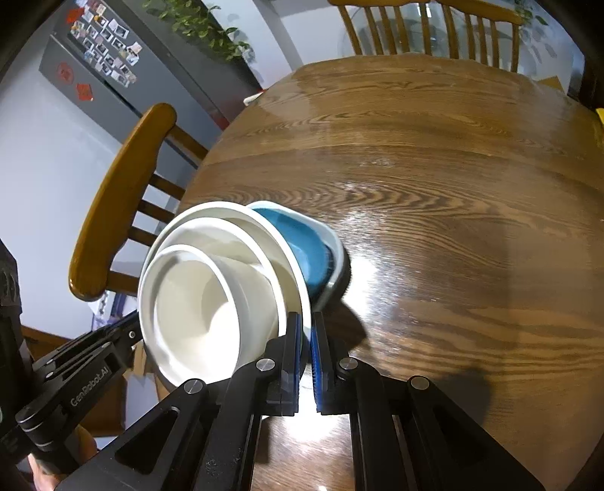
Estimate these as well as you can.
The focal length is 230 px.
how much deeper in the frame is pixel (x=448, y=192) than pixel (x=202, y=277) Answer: 68mm.
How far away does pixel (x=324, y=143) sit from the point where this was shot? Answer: 296mm.
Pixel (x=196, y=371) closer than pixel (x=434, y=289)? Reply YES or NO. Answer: YES.
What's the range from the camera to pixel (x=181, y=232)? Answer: 136mm.
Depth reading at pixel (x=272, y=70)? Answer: 984mm.
